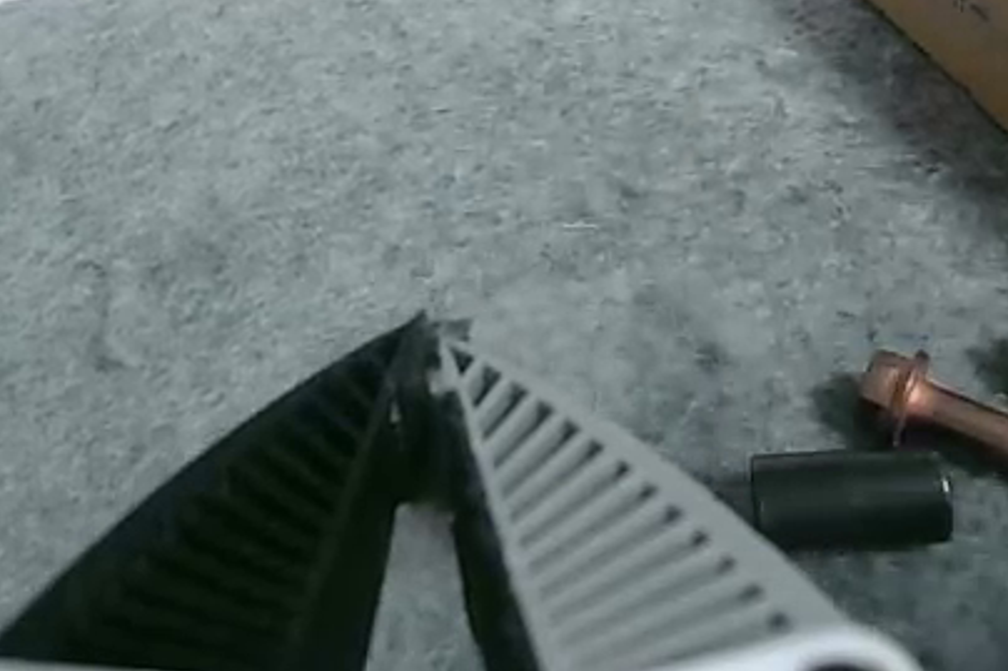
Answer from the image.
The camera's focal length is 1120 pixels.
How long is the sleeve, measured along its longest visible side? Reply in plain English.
Looks like 3.4 cm.
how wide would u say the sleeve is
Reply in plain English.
Something like 1.7 cm.
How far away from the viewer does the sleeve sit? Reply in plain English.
Looks like 20.0 cm.
